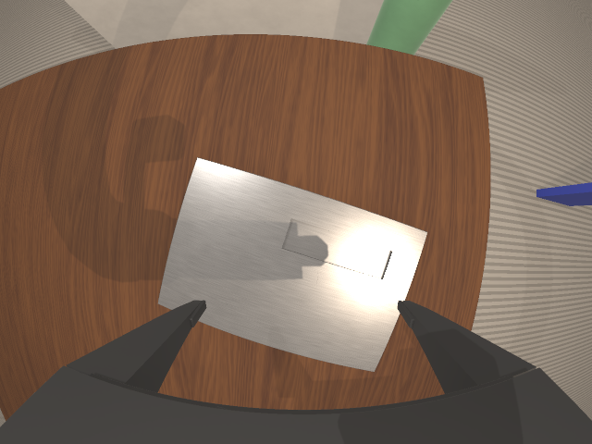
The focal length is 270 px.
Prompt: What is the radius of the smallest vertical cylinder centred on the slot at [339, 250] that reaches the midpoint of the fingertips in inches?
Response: 1.3

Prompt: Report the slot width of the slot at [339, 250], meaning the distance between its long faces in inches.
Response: 0.9

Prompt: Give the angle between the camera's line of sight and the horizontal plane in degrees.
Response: 90

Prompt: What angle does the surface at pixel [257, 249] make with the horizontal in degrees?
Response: 0

